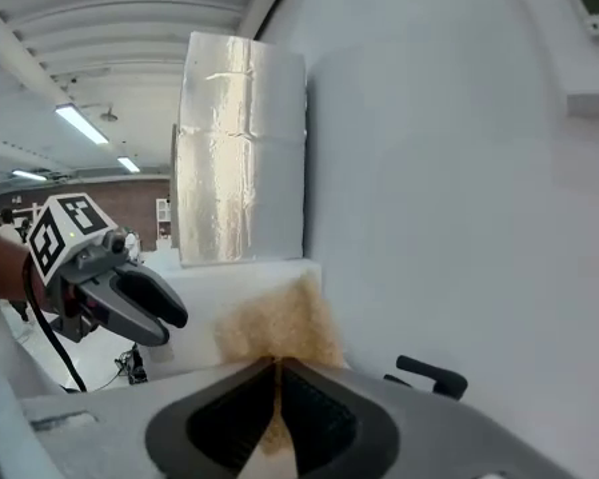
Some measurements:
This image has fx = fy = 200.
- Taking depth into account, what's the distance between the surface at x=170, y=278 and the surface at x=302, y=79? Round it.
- 71cm
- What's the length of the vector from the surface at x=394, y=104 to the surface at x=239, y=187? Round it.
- 42cm
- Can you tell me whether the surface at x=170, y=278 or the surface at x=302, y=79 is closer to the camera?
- the surface at x=170, y=278
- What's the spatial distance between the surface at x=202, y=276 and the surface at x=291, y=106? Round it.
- 56cm
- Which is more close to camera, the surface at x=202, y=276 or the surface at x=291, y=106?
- the surface at x=202, y=276
